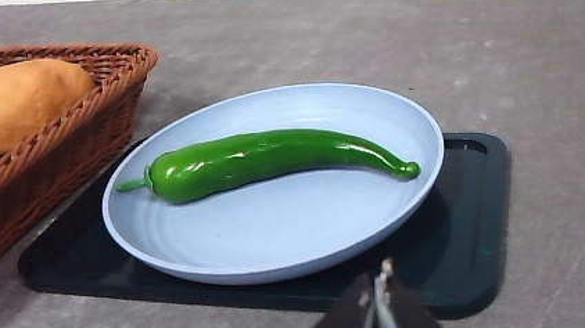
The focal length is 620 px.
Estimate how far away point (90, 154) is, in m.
0.422
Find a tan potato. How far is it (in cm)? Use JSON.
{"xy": [14, 97], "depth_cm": 41.7}
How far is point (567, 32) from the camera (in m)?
0.563
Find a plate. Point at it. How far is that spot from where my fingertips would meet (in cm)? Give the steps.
Where the fingertips would meet: at (375, 291), depth ≈ 13.4 cm
Plate: at (286, 227), depth ≈ 35.5 cm
Forward = object depth − fingertip depth = 35.5 − 13.4 = 22.1 cm
Right of the fingertips ≈ -5.1 cm
Down from the fingertips ≈ 0.6 cm
Distance = √(forward² + right² + down²) = √(22.1² + (-5.1)² + 0.6²) = 22.7 cm
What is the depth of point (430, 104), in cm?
47.9
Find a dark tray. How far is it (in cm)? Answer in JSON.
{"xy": [449, 249], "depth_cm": 32.7}
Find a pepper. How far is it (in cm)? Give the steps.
Position in the image: (187, 173)
Edges: (144, 175), (386, 150)
Size in pixels = √((386 − 144)² + (175 − 150)²) = 243 px
Physical size ≈ 14.5 cm
Depth = focal length × physical size / size in pixels = 620 × 14.5 / 243 = 37.0 cm
